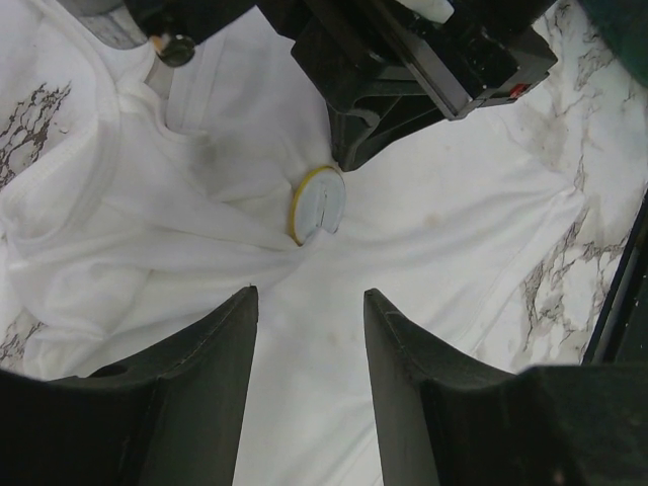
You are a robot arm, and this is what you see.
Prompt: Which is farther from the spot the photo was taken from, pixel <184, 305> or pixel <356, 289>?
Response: Pixel <356, 289>.

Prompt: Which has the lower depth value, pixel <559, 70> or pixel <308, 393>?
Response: Pixel <308, 393>.

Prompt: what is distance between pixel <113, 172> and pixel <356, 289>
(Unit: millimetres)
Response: 138 mm.

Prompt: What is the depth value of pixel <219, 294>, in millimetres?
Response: 191 mm.

